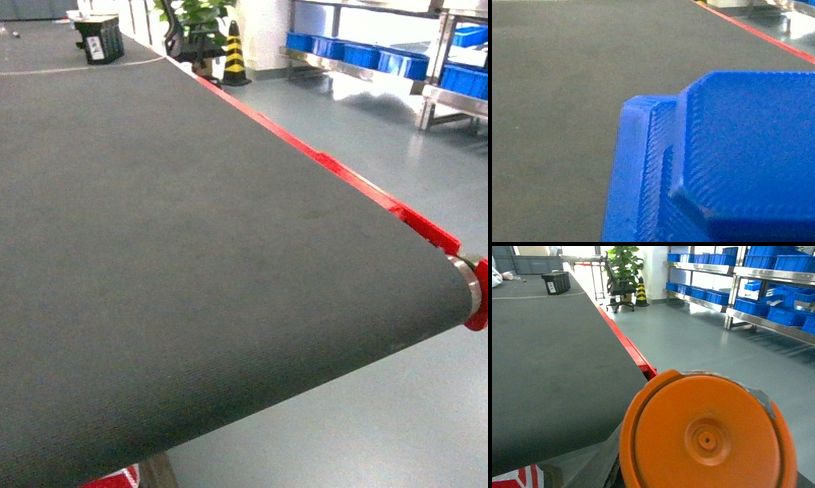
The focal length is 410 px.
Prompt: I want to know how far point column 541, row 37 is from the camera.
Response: 1.019 metres

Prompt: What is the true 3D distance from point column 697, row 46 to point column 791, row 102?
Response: 0.941 metres

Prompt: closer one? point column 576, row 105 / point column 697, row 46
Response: point column 576, row 105

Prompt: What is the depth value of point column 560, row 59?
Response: 0.887 metres

